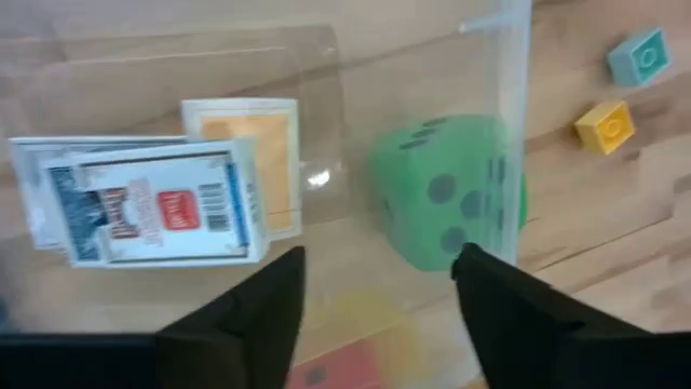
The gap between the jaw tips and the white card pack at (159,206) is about 135 millimetres.
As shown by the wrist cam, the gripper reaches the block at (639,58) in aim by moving up.
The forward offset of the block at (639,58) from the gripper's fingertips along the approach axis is 199 millimetres.
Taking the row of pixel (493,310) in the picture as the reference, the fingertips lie above it.
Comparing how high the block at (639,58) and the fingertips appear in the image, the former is higher.
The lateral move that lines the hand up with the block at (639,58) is 219 millimetres to the right.
